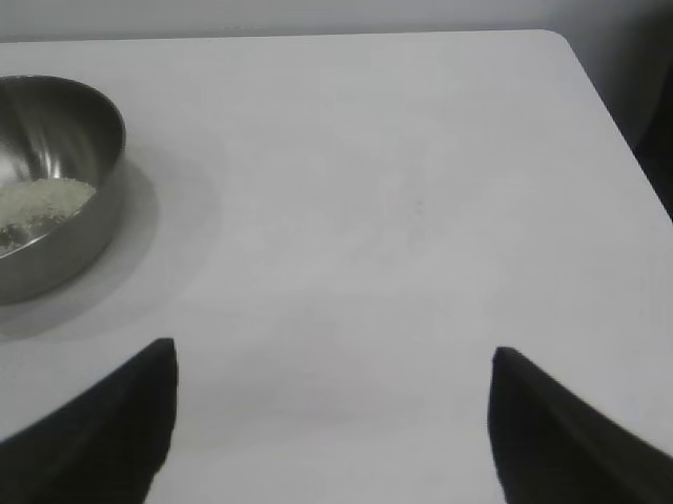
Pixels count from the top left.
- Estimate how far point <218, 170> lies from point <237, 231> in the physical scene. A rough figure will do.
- 69 mm or so.
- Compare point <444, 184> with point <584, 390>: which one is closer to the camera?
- Point <584, 390> is nearer.
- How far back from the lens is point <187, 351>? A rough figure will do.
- I'd say 331 mm.
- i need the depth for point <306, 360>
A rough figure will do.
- It's roughly 326 mm from the lens.
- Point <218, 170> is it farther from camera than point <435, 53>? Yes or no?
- No
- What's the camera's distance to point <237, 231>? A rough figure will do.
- Close to 394 mm.
